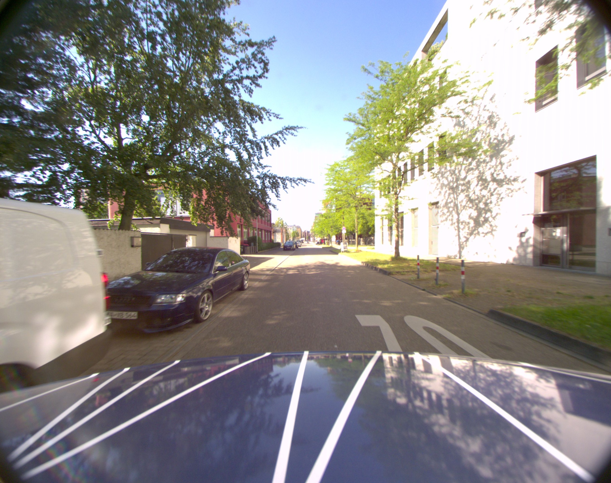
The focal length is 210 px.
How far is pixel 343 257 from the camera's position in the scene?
21.8m

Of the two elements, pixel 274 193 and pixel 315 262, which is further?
pixel 315 262

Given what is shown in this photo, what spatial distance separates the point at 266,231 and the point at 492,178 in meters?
37.9

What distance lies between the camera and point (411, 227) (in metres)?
21.2

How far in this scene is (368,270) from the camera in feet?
42.3

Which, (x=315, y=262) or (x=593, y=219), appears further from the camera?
(x=315, y=262)

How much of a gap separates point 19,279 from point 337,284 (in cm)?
806

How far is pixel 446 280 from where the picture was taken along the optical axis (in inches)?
348

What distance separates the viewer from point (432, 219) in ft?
59.2

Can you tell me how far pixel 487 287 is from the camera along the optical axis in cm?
747

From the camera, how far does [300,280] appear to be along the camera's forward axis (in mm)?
9124

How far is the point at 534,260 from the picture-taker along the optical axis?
31.9 ft

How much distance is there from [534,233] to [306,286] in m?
10.6

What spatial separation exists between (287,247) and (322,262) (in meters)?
19.0

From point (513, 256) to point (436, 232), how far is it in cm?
700

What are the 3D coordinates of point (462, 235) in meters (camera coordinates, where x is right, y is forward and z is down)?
(10.28, 14.18, -0.52)

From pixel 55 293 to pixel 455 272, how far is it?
12391 millimetres

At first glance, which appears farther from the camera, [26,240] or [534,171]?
[534,171]

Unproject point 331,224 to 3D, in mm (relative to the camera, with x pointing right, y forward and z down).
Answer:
(5671, 48383, -4399)

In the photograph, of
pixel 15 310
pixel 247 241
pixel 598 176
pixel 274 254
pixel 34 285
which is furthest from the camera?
pixel 247 241

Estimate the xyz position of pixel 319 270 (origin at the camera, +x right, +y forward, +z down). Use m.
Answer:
(0.77, 12.60, 1.57)

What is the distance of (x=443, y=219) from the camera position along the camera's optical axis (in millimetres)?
16054

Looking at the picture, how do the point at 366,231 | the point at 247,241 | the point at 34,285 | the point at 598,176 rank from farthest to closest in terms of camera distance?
the point at 366,231
the point at 247,241
the point at 598,176
the point at 34,285
